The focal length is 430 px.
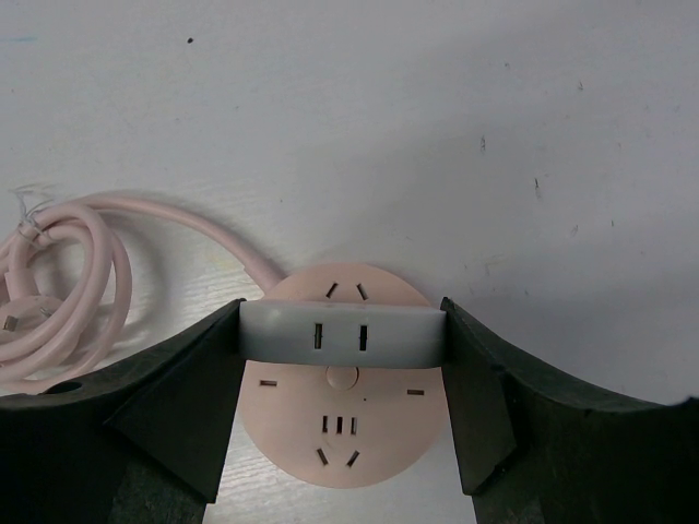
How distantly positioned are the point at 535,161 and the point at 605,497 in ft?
0.661

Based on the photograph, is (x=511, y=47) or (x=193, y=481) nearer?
(x=193, y=481)

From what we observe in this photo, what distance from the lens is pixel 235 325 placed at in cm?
13.7

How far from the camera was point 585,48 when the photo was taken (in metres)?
0.234

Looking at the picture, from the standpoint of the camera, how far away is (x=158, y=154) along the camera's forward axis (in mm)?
230

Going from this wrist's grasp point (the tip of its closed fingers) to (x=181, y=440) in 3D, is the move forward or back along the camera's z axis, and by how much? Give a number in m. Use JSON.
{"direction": "back", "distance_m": 0.052}

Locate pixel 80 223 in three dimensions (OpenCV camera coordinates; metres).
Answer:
(-0.137, -0.018, 0.210)

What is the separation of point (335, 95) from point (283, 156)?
4.4 centimetres

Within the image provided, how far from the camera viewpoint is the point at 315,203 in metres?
0.227

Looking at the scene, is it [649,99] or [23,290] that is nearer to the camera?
[23,290]

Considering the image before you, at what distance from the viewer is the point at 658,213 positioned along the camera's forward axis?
0.739 feet

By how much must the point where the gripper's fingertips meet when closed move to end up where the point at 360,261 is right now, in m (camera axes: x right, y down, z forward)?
(0.007, -0.018, 0.075)

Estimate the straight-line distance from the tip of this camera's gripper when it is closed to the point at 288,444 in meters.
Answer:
0.079

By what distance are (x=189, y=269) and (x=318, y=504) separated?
5.39 inches

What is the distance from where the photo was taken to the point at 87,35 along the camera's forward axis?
236 millimetres

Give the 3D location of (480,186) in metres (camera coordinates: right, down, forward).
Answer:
(0.065, -0.039, 0.227)

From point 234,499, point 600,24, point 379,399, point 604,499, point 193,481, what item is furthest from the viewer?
point 600,24

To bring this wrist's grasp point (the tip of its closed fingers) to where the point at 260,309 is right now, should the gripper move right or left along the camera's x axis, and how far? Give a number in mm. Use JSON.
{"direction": "left", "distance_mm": 24}

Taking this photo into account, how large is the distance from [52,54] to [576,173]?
0.293 m

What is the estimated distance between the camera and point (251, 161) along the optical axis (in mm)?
229

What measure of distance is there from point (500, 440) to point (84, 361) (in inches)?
7.64

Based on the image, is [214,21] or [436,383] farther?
[214,21]

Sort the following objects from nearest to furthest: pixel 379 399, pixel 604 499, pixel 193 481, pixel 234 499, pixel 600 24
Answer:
pixel 604 499
pixel 193 481
pixel 379 399
pixel 234 499
pixel 600 24

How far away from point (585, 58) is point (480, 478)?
230 millimetres

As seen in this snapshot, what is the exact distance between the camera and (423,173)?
0.228m

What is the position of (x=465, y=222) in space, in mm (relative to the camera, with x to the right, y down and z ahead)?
(57, -20, 226)

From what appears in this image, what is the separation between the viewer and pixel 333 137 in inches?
9.06
